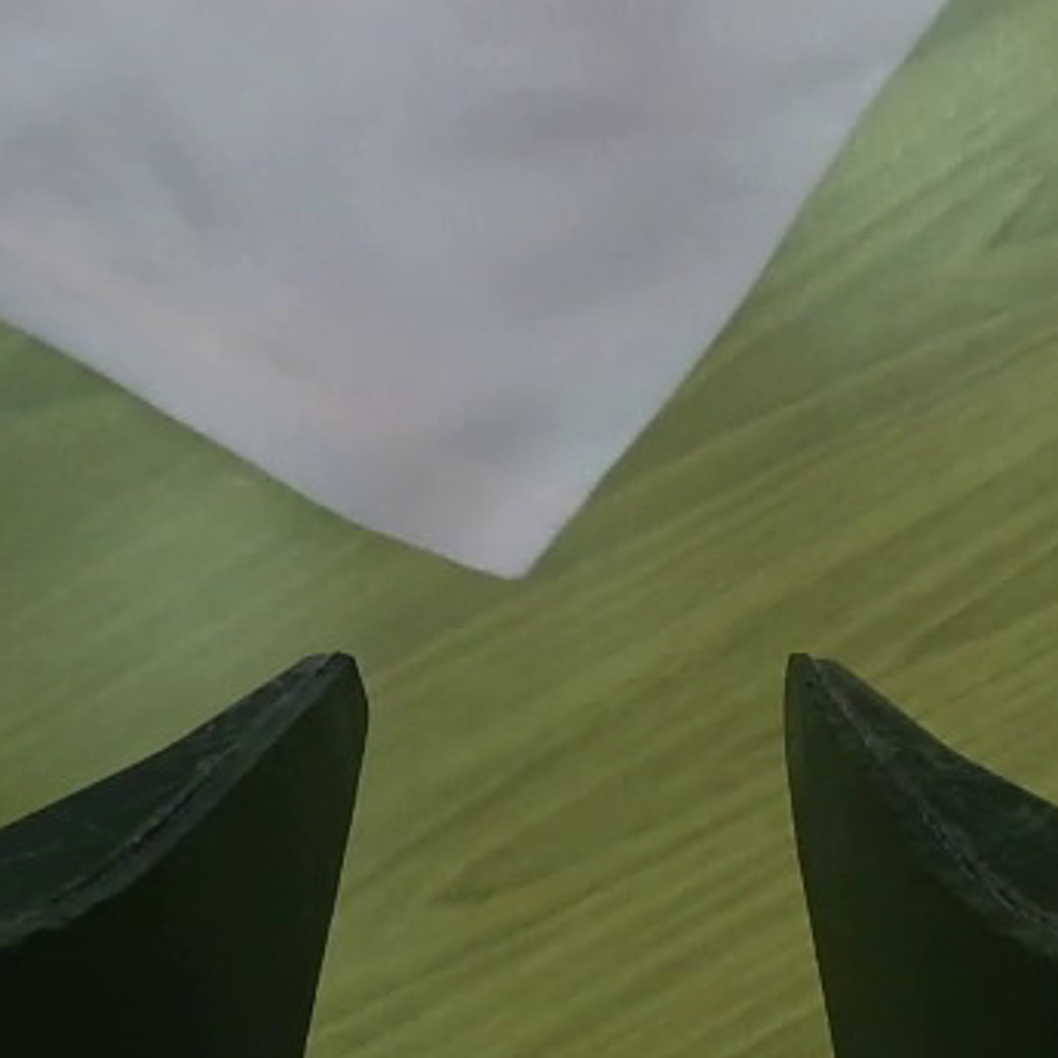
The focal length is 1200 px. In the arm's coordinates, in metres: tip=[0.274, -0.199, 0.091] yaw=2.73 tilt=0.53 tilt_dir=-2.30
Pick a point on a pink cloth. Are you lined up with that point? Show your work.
Pink cloth: at (387, 130)
Spot straight below the gripper: (516, 496)
Error right in the image ≈ -0.017 m
Error up in the image ≈ 0.061 m
Image right, in the arm's axes = (cos(yaw), sin(yaw)) = (cos(2.73), sin(2.73)) = (-0.916, 0.400)
Image up, in the arm's axes = (-sin(yaw), cos(yaw)) = (-0.400, -0.916)
Move = error right · image right + error up · image up = -0.017 · (-0.916, 0.400) + 0.061 · (-0.400, -0.916) = (-0.009, -0.063) m
Target = tip + move = (0.274, -0.199) + (-0.009, -0.063) = (0.265, -0.262) m
Distance to move = √((-0.009)² + (-0.063)²) = 0.064 m
Lined up (within 0.02 m)? 0.064 ≥ 0.02, so no
